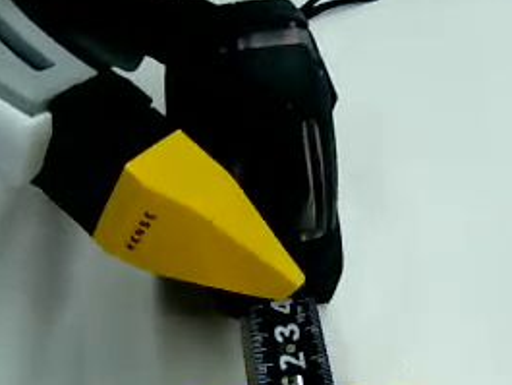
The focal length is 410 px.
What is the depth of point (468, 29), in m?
0.25
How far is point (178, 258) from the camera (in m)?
0.09
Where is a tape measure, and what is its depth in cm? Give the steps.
Position in the image: (284, 343)
Endpoints: (249, 373), (327, 356)
Apparent size = sqrt((327 - 249)^2 + (373 - 356)^2) = 80 px
Actual size: about 2.4 cm
Distance from the camera = focal length * actual size / apparent size = 410 * 2.4 / 80 = 12.3 cm
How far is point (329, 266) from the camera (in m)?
0.12
